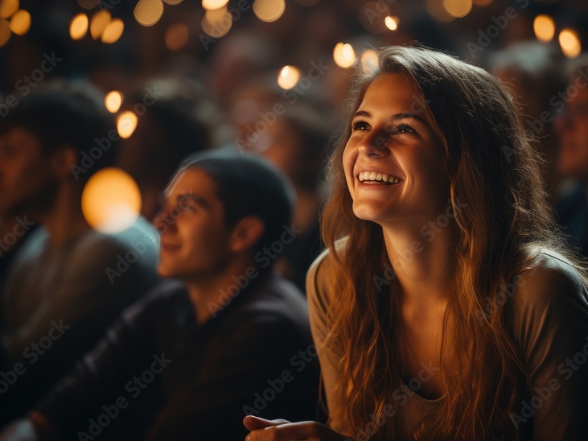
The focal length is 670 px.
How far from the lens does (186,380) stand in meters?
2.46

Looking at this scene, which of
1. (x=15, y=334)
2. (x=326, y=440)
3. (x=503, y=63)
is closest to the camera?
(x=326, y=440)

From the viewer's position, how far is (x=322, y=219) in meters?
2.00

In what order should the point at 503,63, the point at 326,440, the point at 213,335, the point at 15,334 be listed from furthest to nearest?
the point at 503,63
the point at 15,334
the point at 213,335
the point at 326,440

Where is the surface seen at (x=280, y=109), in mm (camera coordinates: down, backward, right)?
(-698, -4217, -85)

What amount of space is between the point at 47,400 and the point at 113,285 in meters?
0.59

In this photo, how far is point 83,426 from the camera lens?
8.30ft

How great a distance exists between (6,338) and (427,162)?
2.21m

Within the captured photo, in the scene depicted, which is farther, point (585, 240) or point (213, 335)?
point (585, 240)

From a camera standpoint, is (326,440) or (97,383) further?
(97,383)

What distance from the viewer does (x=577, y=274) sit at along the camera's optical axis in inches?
62.6

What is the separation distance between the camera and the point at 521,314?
160 cm

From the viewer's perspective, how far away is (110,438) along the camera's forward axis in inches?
100

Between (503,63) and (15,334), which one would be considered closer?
(15,334)

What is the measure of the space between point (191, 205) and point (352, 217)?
828mm

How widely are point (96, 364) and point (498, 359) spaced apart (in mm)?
1600

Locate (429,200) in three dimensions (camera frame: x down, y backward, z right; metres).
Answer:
(-0.05, -1.69, 0.35)

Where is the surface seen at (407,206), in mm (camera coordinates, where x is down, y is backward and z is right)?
(-36, -1683, 288)

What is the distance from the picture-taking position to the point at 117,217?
3263 mm

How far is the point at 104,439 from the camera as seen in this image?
2542 millimetres

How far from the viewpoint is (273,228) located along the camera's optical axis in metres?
2.63

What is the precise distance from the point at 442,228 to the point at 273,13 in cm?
481

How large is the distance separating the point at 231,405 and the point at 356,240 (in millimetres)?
804
